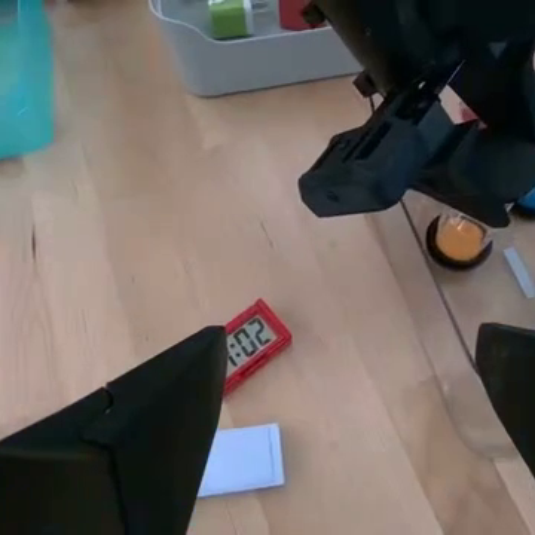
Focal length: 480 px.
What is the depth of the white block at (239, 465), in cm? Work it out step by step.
Actual size ≈ 3.4 cm
Edge pixels: (236, 428), (242, 490)
Size in the image = √((242 − 236)² + (490 − 428)²) = 62 px
Depth = focal length × actual size / size in the image = 480 × 3.4 / 62 = 26.3 cm
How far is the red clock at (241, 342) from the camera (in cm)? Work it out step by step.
Actual size ≈ 3.5 cm
Edge pixels: (227, 325), (260, 366)
Size in the image = √((260 − 227)² + (366 − 325)²) = 53 px
Depth = focal length × actual size / size in the image = 480 × 3.5 / 53 = 31.7 cm
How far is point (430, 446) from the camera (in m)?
0.300
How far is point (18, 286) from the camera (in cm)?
34.1
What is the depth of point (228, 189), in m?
0.381
